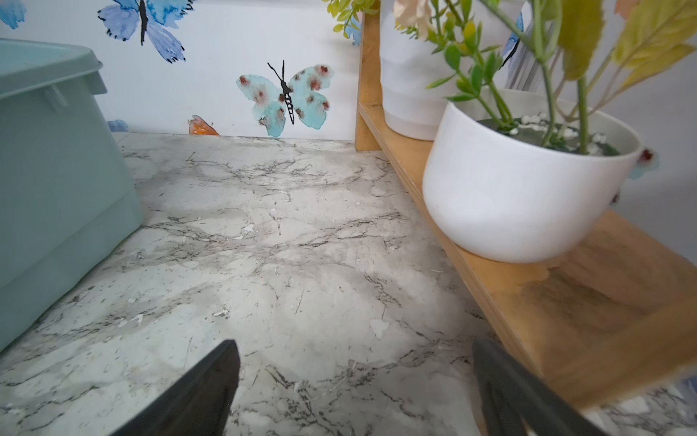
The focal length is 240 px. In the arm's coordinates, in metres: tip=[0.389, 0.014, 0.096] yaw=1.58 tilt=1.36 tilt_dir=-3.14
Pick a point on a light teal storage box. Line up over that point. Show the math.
Light teal storage box: at (71, 211)
Where the gripper would land: (342, 423)
Error right in the image ≈ -0.210 m
Error up in the image ≈ 0.100 m
Image right, in the arm's axes = (cos(yaw), sin(yaw)) = (cos(1.58), sin(1.58)) = (-0.009, 1.000)
Image up, in the arm's axes = (-sin(yaw), cos(yaw)) = (-1.000, -0.009)
Move = error right × image right + error up × image up = -0.210 × (-0.009, 1.000) + 0.100 × (-1.000, -0.009) = (-0.098, -0.211) m
Target = tip + move = (0.389, 0.014) + (-0.098, -0.211) = (0.291, -0.197) m
Distance to move = √((-0.098)² + (-0.211)²) = 0.233 m
Lined up already (within 0.02 m)? 0.233 ≥ 0.02, so no
